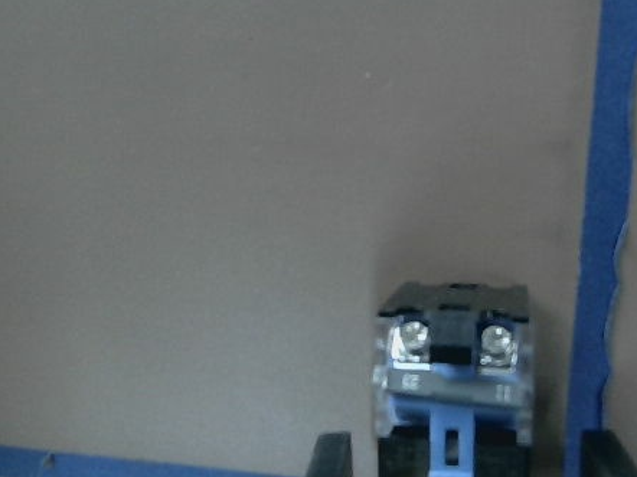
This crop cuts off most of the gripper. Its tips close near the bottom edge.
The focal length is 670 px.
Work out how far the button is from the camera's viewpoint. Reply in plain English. The camera sees the button at a depth of 4.9 inches.
